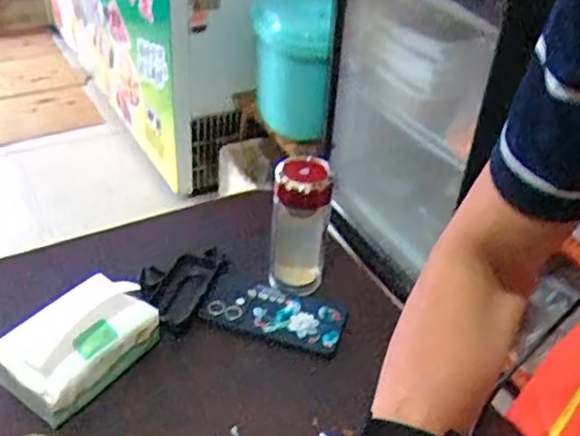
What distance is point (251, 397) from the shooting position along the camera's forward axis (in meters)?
0.64

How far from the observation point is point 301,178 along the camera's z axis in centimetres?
70.2

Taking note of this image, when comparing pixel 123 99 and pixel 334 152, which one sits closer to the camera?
pixel 334 152

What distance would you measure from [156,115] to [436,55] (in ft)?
4.14

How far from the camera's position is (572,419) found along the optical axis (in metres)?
0.55

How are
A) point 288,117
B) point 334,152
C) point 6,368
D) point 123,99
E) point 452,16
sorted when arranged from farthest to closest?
point 123,99
point 288,117
point 334,152
point 452,16
point 6,368

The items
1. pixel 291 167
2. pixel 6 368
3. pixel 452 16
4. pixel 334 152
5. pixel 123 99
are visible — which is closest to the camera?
pixel 6 368

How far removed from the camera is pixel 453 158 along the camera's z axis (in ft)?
4.87

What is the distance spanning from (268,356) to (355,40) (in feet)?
3.73

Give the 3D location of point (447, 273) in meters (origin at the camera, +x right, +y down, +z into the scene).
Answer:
(0.110, 0.039, 0.433)

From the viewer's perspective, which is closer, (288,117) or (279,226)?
(279,226)

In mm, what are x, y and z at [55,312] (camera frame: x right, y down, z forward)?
(-240, 97, 642)

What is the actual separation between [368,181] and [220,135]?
661 millimetres

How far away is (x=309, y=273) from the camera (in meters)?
0.78

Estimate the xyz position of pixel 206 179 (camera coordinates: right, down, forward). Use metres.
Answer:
(-0.301, -0.139, 2.261)

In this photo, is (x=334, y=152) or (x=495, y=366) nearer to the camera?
(x=495, y=366)

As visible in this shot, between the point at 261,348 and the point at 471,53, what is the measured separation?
917 millimetres

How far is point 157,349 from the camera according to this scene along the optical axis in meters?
0.67

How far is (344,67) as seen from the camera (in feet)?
5.28

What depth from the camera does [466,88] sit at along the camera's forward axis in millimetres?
1406

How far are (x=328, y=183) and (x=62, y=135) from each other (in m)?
1.98

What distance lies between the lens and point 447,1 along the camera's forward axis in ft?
4.27

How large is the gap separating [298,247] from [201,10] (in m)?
1.58
